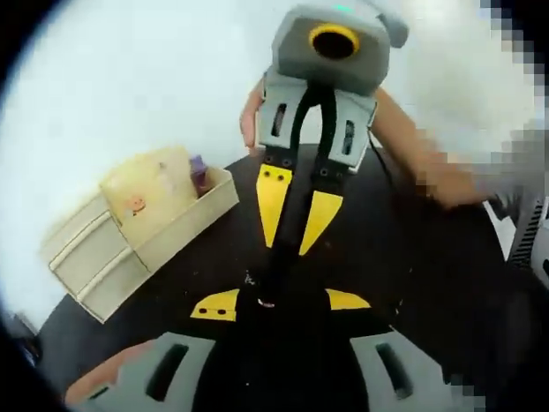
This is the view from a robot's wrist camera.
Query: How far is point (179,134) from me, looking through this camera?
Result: The distance from the camera to point (179,134) comes out to 425 mm.
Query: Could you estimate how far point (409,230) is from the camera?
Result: The z-distance from the camera to point (409,230) is 205 mm.
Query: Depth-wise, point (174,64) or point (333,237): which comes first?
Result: The nearer to the camera, of point (174,64) and point (333,237), is point (333,237).
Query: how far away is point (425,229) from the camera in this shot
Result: From where the picture was taken, point (425,229) is about 196 mm away.
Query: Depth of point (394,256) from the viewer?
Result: From the viewpoint of this photo, point (394,256) is 181 mm away.
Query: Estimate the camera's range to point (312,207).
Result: From the lens, point (312,207) is about 118 mm away.
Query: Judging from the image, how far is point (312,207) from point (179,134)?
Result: The 3D distance between point (312,207) and point (179,134) comes to 455 mm.
